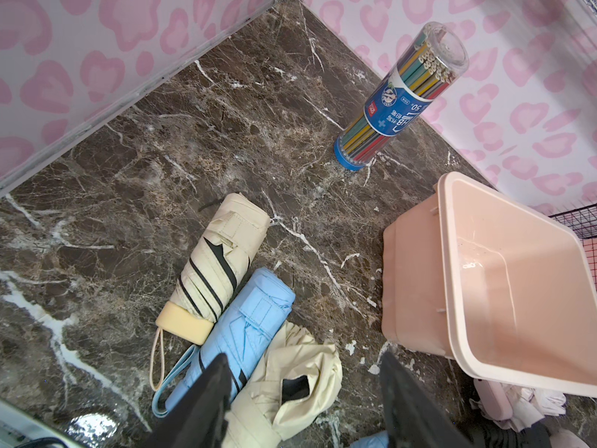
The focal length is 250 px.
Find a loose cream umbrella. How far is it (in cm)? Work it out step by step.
Location: (288, 380)
Edges: (250, 378), (314, 418)
Span in the image = √((314 - 250)² + (418 - 378)²) = 75 px
True span ≈ 7.3 cm
Depth = focal length · true span / span in the image = 250 · 7.3 / 75 = 24.3 cm
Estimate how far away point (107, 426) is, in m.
0.232
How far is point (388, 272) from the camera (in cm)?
37.8
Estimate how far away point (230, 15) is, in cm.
44.8
